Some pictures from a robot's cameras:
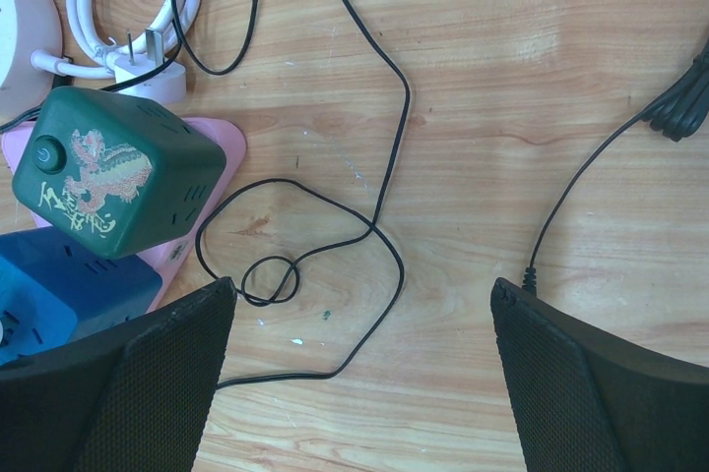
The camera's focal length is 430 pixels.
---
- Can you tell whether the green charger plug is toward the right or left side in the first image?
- left
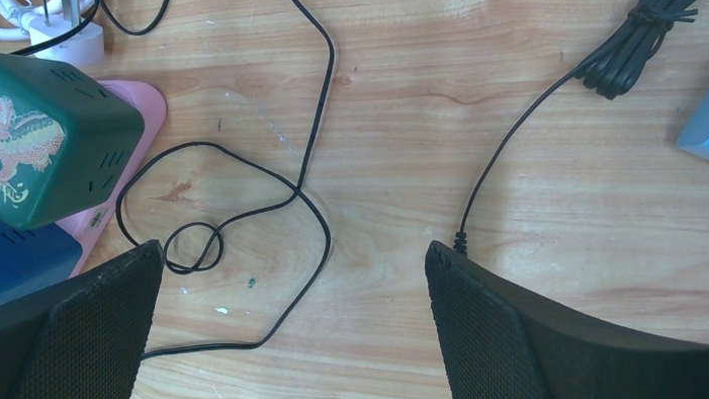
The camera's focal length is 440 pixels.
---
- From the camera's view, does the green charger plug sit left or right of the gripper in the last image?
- left
